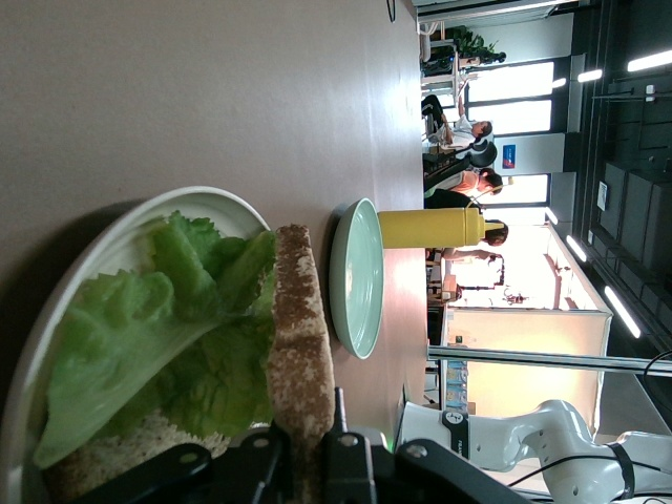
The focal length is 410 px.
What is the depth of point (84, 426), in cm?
13.4
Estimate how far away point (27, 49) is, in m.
0.146
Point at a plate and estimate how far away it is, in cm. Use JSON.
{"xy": [355, 263], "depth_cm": 55.6}
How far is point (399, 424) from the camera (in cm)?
94.5
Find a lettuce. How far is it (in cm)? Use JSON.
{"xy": [133, 356], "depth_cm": 14.7}
